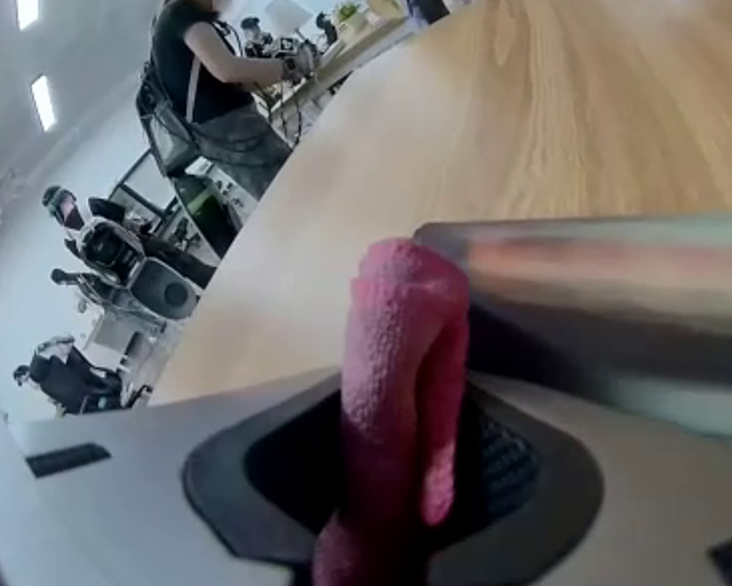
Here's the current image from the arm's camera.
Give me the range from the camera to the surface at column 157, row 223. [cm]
197.9 cm

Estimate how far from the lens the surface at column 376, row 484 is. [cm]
8.4 cm

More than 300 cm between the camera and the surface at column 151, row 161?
No

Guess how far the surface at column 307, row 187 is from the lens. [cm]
32.8 cm

